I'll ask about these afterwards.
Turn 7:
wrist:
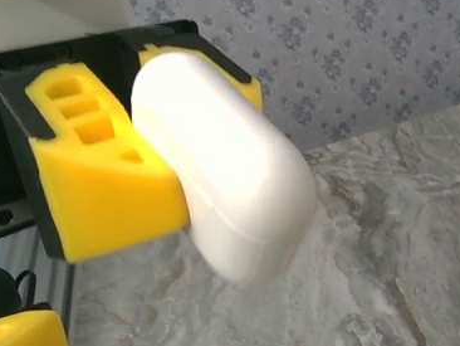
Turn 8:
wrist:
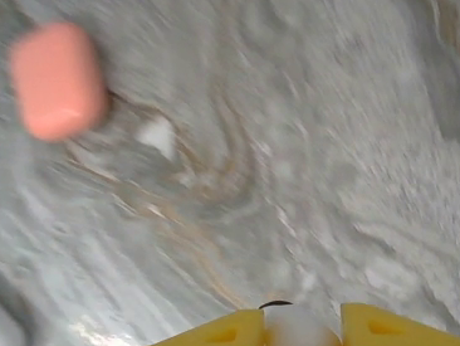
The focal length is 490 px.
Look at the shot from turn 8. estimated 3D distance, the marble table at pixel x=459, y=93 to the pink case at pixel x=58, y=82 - 19.4 centimetres
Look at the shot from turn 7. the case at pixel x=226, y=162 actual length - 6.0 centimetres
